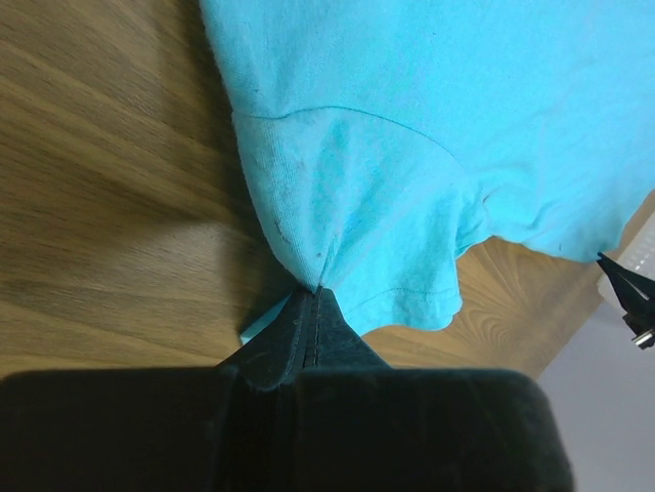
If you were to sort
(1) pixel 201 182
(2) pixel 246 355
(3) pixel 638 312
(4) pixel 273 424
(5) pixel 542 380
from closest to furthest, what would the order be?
(4) pixel 273 424
(2) pixel 246 355
(1) pixel 201 182
(3) pixel 638 312
(5) pixel 542 380

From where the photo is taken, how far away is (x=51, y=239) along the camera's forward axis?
0.119 meters

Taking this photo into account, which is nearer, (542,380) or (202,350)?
(202,350)

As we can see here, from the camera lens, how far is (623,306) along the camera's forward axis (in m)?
0.481

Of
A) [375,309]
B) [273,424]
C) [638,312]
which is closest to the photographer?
[273,424]

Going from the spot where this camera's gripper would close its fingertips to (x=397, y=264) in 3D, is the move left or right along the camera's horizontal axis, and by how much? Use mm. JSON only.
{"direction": "right", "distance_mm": 44}

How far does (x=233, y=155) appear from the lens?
140 mm

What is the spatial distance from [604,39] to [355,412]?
0.993ft

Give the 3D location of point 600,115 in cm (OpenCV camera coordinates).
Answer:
(20.1, -10.2, 29.5)

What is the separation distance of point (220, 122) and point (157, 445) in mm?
119

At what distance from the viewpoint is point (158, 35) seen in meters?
0.108

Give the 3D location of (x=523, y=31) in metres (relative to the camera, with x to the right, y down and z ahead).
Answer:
(0.094, -0.107, 0.193)

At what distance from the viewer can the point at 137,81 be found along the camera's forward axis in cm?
11.1

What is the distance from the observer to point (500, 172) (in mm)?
245

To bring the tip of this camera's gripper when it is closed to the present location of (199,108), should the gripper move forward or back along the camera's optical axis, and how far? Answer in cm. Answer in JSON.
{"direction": "back", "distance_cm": 2.5}

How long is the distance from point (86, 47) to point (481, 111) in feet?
0.575

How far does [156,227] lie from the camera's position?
0.137 meters

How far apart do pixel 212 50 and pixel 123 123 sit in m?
0.033

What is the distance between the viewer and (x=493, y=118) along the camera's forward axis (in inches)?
8.43

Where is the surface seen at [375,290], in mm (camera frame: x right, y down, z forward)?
(26, 22, 230)

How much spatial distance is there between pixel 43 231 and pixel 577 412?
2.965 feet

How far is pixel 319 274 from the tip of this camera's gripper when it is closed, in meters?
0.016

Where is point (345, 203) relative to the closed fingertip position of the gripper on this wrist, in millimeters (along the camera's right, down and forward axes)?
(12, -37, 22)

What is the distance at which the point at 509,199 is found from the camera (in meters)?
0.270

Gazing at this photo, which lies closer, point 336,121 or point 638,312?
point 336,121

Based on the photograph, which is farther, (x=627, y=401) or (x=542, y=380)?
(x=542, y=380)

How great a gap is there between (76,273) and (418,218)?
15.9 cm
